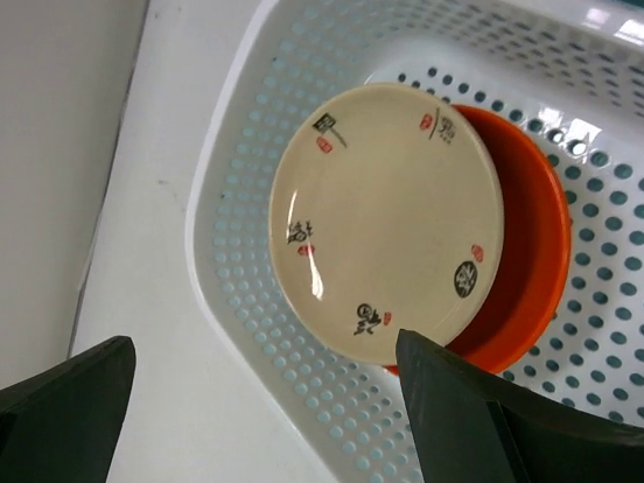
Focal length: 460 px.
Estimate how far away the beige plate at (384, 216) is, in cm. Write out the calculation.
Physical size ≈ 15.0 cm
Edges: (386, 83), (386, 365)
Size in pixels = 365 - 83 = 282 px
Depth = focal length * physical size / size in pixels = 460 * 15.0 / 282 = 24.5 cm
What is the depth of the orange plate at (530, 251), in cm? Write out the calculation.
Physical size ≈ 11.3 cm
Edges: (506, 368), (515, 126)
Size in pixels = sqrt((515 - 506)^2 + (368 - 126)^2) = 242 px
Depth = focal length * physical size / size in pixels = 460 * 11.3 / 242 = 21.5 cm
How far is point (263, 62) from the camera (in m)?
0.271
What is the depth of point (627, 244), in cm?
21.4
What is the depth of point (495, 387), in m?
0.095
